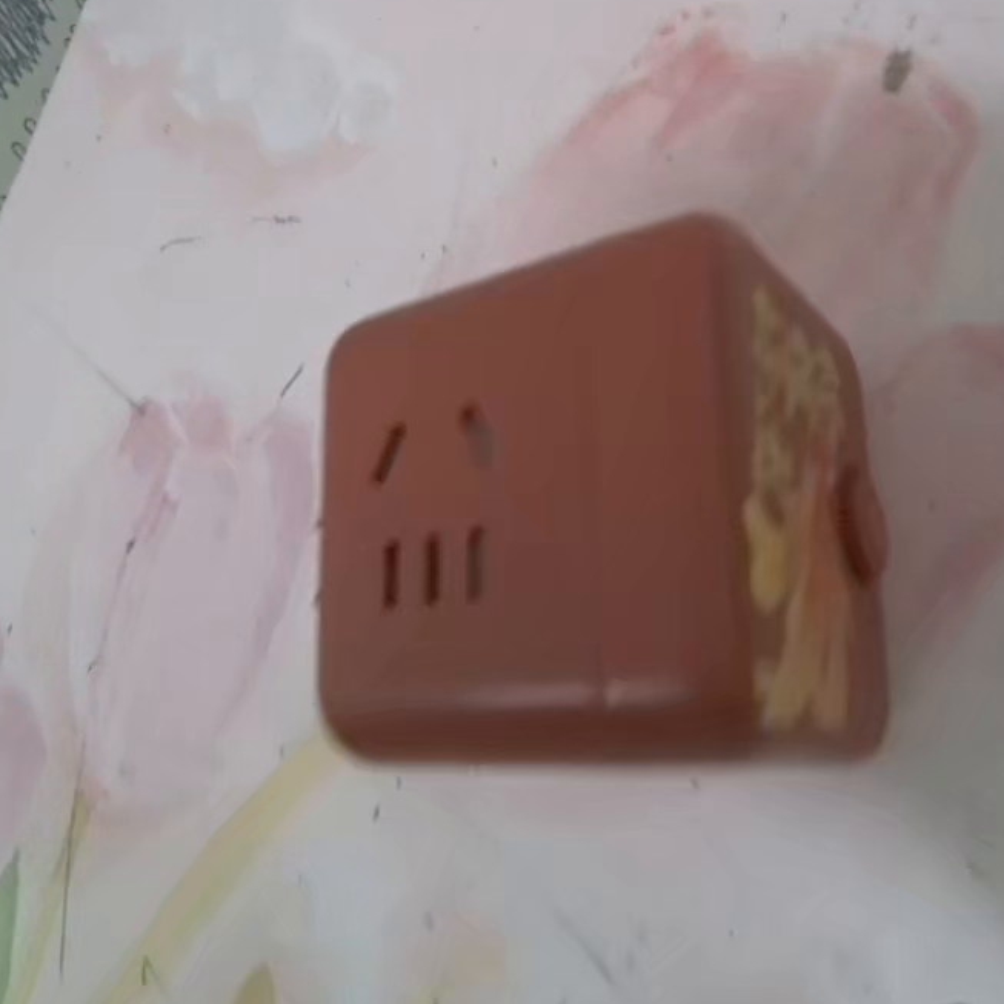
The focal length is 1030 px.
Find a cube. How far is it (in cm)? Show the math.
Location: (575, 503)
Edges: (602, 239), (602, 763)
Size in pixels = 763 − 239 = 524 px
Actual size ≈ 5.4 cm
Depth = focal length × actual size ÷ size in pixels = 1030 × 5.4 ÷ 524 = 10.6 cm
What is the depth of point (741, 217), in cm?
16.9
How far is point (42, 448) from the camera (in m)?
0.296
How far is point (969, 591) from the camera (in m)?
0.140
